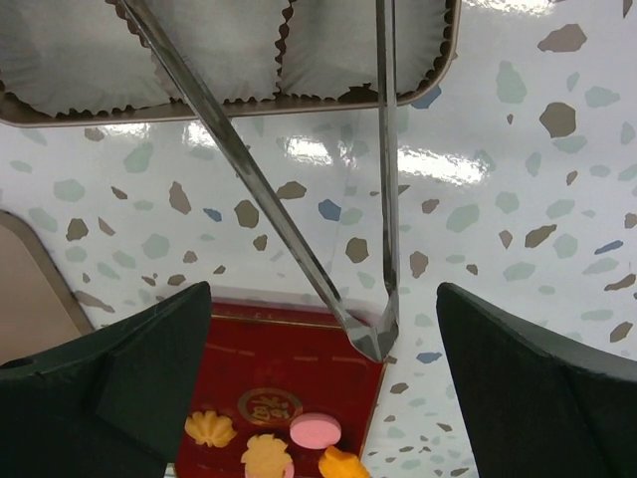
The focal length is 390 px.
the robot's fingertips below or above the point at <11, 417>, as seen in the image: above
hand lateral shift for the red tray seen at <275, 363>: 3.8 centimeters to the left
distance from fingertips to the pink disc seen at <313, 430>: 23.5 centimeters
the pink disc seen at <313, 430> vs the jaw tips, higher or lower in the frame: lower
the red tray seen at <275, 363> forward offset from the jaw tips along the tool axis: 4.1 centimeters
